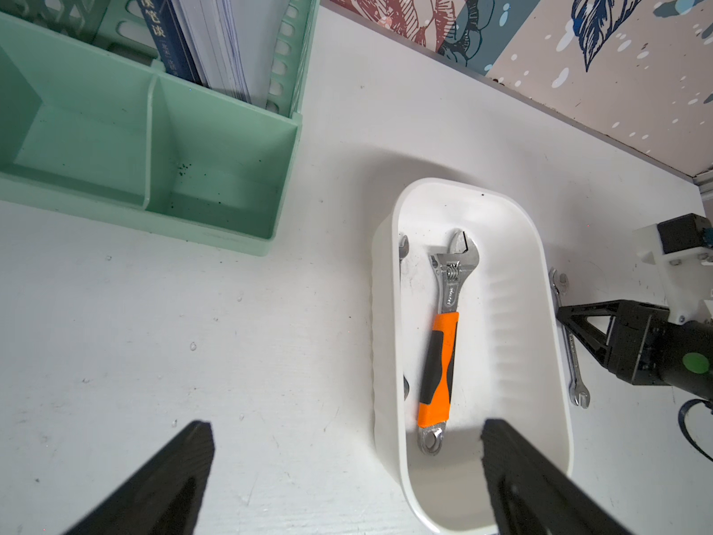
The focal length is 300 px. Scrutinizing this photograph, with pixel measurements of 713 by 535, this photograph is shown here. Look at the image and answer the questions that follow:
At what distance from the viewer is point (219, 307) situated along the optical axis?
0.774 feet

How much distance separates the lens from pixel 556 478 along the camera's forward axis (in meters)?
0.071

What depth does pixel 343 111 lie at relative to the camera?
1.062 ft

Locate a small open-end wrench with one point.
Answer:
(403, 246)

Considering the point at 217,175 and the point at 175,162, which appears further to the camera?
the point at 217,175

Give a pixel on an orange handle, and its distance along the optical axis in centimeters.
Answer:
(441, 353), 28.9 centimeters

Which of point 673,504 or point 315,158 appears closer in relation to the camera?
point 315,158

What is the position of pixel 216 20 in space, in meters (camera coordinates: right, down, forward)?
(-0.083, -0.136, 0.171)

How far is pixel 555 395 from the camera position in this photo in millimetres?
260

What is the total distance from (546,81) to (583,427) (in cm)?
46.7

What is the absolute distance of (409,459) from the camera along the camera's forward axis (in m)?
0.264

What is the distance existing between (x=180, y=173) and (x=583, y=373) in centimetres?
48.8

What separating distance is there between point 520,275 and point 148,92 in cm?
32.8

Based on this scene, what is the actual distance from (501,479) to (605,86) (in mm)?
630

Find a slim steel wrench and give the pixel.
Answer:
[575,366]

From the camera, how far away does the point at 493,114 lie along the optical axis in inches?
16.57

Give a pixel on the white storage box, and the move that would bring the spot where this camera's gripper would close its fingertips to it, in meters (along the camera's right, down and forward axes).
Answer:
(515, 324), offset (0.158, 0.004, 0.205)

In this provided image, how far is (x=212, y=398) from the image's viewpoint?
8.72 inches

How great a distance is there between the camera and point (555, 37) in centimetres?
42.4

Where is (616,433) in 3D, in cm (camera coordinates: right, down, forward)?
(31.8, 19.0, 38.1)

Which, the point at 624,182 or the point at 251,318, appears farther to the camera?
the point at 624,182
